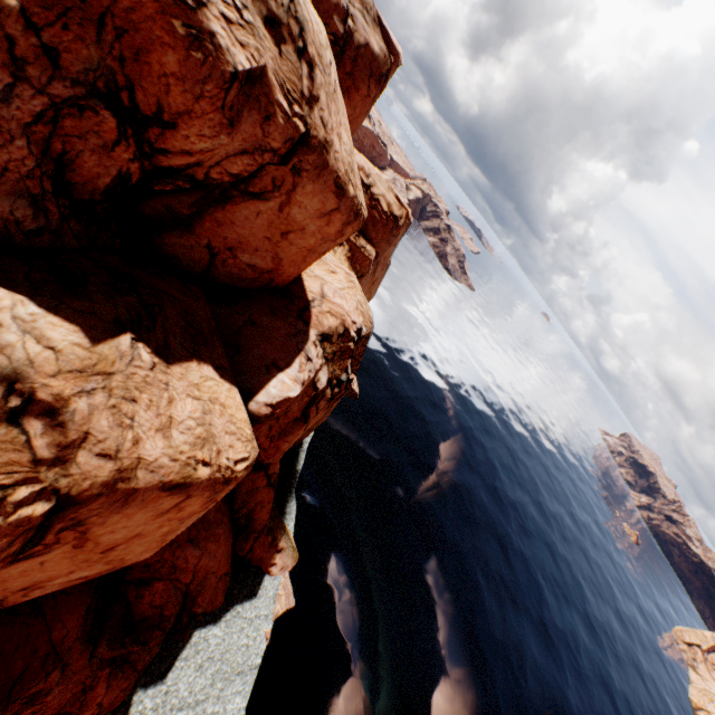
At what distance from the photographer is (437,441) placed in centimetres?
5919

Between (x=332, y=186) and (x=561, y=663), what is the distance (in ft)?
225

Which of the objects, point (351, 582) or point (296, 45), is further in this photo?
point (351, 582)

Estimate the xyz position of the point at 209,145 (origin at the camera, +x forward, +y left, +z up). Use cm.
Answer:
(1256, 520, 744)

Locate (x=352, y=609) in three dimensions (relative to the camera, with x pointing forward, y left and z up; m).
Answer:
(31.78, 0.45, -22.40)

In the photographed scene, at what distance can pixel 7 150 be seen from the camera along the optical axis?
9.27m

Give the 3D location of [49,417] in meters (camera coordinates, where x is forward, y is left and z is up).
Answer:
(9.46, 8.15, -1.58)

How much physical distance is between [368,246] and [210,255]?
2295 centimetres

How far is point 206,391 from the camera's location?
14867 millimetres

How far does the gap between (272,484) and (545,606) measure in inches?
2186

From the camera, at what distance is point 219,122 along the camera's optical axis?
12.4 meters

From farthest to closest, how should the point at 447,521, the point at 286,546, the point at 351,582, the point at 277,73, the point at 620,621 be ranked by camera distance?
1. the point at 620,621
2. the point at 447,521
3. the point at 351,582
4. the point at 286,546
5. the point at 277,73

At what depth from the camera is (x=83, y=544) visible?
40.2ft

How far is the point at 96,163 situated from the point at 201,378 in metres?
8.07

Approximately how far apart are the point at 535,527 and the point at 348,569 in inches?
2040

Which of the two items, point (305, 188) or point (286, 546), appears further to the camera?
point (286, 546)

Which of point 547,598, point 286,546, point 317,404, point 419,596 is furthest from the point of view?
point 547,598

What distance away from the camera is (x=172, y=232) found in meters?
17.1

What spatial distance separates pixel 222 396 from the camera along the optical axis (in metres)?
16.0

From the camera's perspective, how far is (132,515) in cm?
1261

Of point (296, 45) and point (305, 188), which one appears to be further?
point (305, 188)

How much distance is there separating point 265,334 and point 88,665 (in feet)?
57.0

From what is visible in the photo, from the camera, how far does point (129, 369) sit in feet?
38.4
